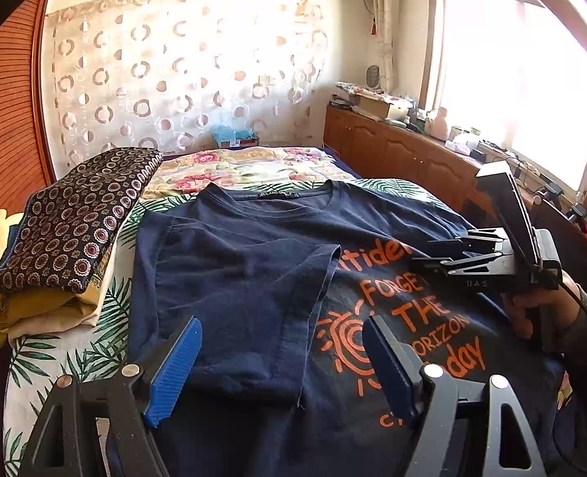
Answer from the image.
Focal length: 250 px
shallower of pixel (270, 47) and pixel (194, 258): pixel (194, 258)
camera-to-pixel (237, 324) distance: 0.6 ft
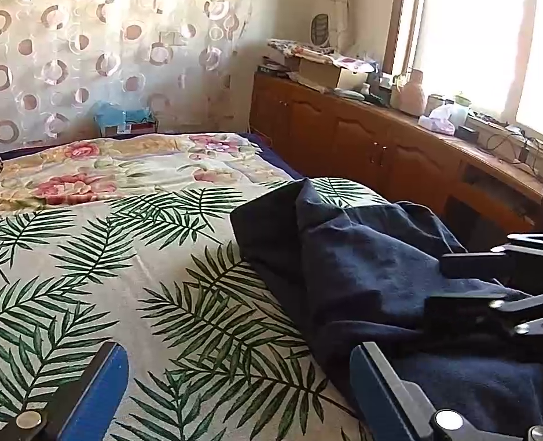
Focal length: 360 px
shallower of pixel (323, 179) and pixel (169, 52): pixel (323, 179)
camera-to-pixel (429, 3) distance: 5.1 ft
